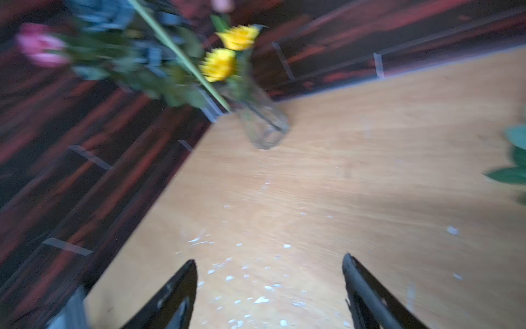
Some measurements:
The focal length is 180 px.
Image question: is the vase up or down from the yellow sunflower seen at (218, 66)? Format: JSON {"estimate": "down"}
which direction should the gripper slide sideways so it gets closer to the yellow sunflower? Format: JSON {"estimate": "left"}
